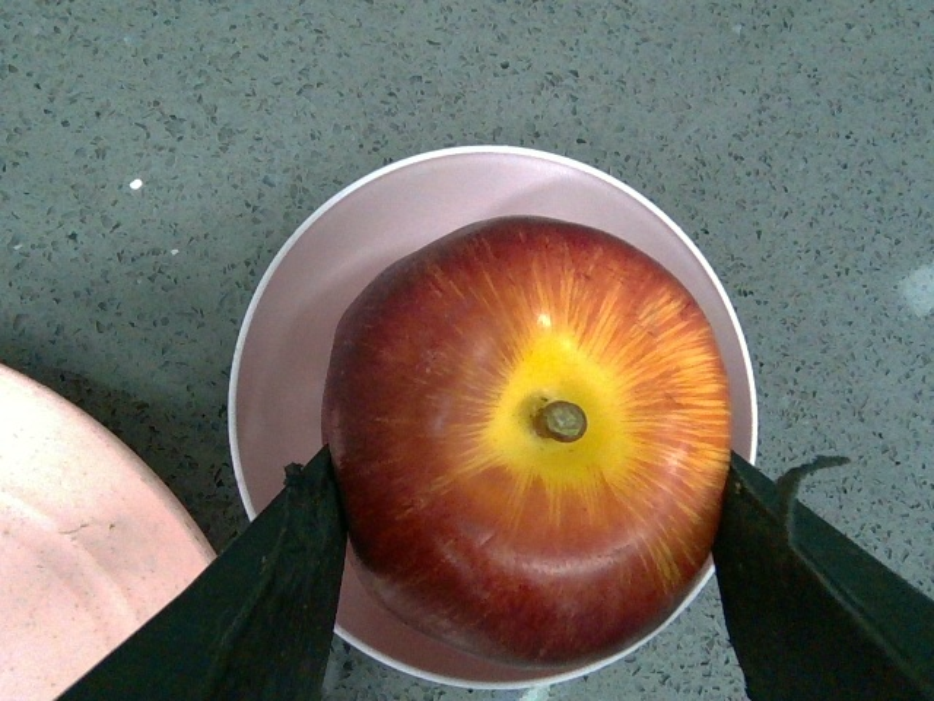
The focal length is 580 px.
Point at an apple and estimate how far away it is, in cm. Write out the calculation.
Pixel: (527, 408)
Edge pixels: (526, 216), (526, 665)
Size in pixels = 665 - 216 = 449 px
Physical size ≈ 6.9 cm
Distance = focal length * physical size / size in pixels = 580 * 6.9 / 449 = 8.9 cm
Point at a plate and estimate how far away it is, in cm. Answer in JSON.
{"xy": [102, 546], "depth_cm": 13.7}
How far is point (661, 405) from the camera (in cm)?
8.6
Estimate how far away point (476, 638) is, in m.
0.084
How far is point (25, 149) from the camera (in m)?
0.162
